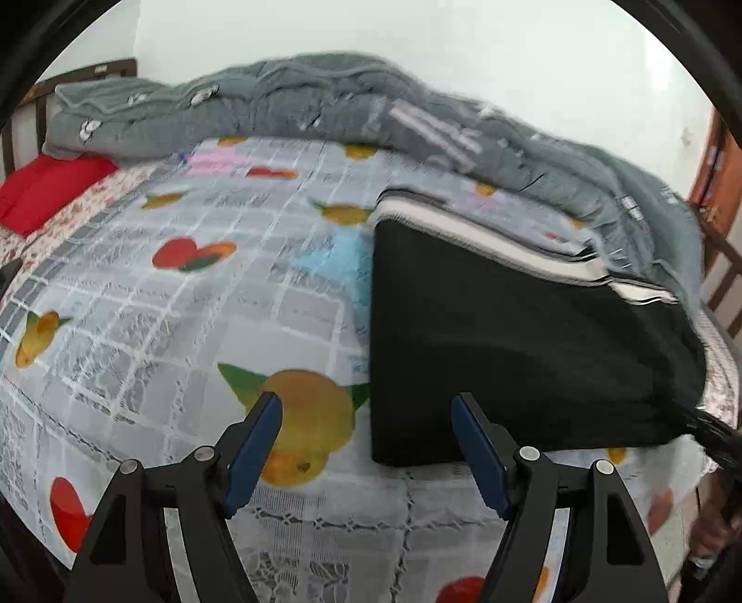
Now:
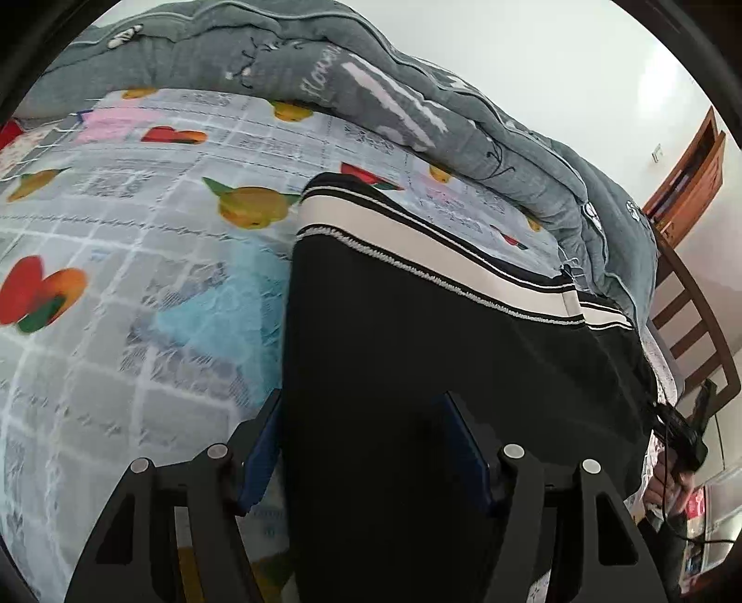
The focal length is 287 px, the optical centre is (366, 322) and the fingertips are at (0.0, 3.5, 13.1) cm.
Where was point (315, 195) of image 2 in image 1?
[384, 199]
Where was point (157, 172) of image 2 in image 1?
[272, 194]
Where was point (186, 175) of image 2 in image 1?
[293, 197]
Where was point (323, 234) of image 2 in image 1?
[390, 219]
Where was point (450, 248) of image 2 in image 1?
[482, 227]
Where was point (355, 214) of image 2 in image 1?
[412, 209]
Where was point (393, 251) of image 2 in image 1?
[440, 231]
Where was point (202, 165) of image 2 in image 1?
[303, 191]
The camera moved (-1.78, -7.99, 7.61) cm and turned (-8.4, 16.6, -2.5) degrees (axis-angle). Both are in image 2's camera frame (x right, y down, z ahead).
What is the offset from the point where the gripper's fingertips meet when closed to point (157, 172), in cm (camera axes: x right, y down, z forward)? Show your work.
Same point in image 1: (272, 194)
Lens distortion: too large to triangulate
Depth ~ 16.4 cm
Right of the camera ~ -17.2 cm
Down from the camera ~ -12.4 cm
Offset = (right, down, depth) - fingertips = (-17.2, -12.4, 16.4) - (0.0, 3.5, 13.1) = (-17.2, -15.9, 3.3) cm
Would closing now pinch that exact spot? no
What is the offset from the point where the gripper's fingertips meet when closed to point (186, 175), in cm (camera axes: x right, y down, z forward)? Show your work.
Same point in image 1: (293, 197)
Lens distortion: too large to triangulate
Depth ~ 17.5 cm
Right of the camera ~ -14.6 cm
Down from the camera ~ -11.9 cm
Offset = (right, down, depth) - fingertips = (-14.6, -11.9, 17.5) - (0.0, 3.5, 13.1) = (-14.6, -15.4, 4.4) cm
Would closing now pinch that exact spot? no
